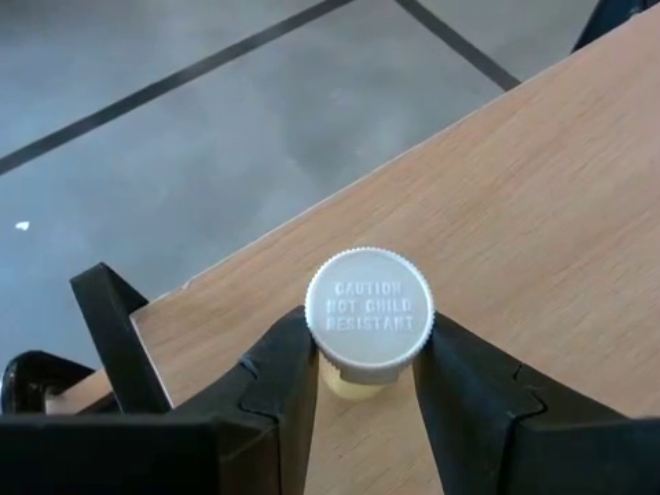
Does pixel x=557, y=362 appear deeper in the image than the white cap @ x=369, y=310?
yes

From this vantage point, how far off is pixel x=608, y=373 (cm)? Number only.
13.8

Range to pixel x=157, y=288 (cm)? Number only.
123.4

